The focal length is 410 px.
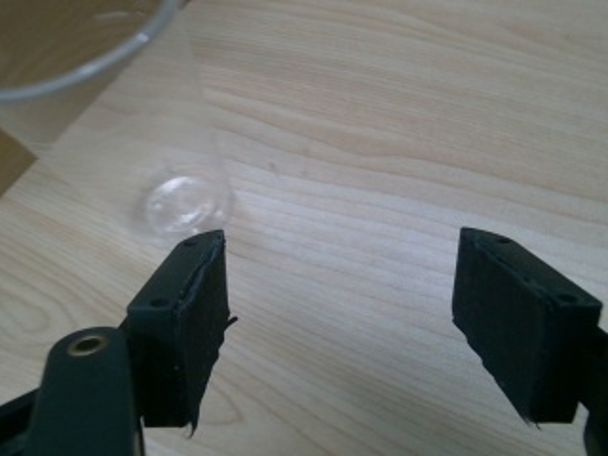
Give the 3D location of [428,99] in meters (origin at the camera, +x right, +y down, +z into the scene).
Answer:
(0.062, -0.064, 0.206)

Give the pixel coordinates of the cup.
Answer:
[92, 94]

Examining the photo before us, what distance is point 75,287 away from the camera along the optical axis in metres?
0.17

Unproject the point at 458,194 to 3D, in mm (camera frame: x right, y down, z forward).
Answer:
(66, -14, 175)

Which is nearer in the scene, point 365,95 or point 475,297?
point 475,297

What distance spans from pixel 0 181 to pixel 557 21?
304mm

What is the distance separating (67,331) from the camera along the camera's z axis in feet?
0.54

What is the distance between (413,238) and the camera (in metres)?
0.17

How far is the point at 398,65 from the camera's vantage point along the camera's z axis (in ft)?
0.73

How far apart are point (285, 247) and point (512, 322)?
0.348ft

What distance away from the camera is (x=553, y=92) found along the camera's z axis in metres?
0.20

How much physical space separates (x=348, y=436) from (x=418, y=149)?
0.12 metres

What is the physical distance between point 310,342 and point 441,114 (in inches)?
4.98

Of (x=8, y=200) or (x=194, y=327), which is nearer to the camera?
(x=194, y=327)

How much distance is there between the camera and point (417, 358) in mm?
143

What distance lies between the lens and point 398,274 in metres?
0.16

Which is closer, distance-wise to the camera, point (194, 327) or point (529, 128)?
point (194, 327)

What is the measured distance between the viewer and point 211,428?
0.459 ft
